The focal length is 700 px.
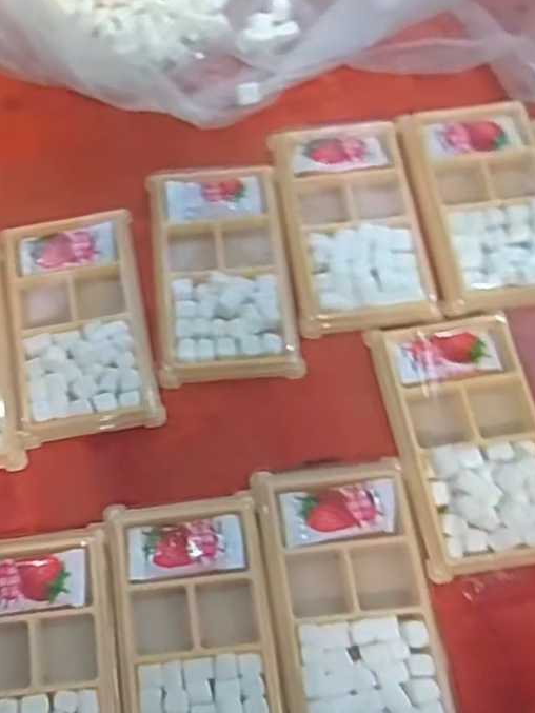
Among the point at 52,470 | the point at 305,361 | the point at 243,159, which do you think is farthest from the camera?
the point at 243,159

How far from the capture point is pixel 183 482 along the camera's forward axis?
374mm

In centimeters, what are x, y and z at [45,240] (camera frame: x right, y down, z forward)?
(-13.6, -7.0, 40.8)

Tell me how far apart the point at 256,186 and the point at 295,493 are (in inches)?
7.39

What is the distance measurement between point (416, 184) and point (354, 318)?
0.327ft

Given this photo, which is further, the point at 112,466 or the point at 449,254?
the point at 449,254

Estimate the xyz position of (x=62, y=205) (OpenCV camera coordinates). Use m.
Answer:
(-0.131, -0.095, 0.428)

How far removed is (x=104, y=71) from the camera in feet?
1.29

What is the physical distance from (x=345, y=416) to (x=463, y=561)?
0.09 meters

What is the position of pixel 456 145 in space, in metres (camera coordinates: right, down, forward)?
(0.111, -0.129, 0.454)

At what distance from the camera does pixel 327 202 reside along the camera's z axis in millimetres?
432

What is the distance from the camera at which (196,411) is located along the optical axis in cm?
39.0

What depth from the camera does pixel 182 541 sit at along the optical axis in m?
0.35

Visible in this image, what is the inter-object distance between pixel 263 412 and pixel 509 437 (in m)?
0.13

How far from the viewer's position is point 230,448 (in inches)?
15.20

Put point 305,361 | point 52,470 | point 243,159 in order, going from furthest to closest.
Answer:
point 243,159, point 305,361, point 52,470

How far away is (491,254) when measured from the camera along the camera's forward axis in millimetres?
430

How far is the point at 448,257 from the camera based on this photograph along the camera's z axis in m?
0.43

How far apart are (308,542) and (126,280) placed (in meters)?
0.18

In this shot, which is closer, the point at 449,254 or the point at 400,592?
the point at 400,592

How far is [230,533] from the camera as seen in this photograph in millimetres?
357

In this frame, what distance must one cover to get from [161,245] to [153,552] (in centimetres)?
17.7

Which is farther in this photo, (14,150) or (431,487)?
(14,150)
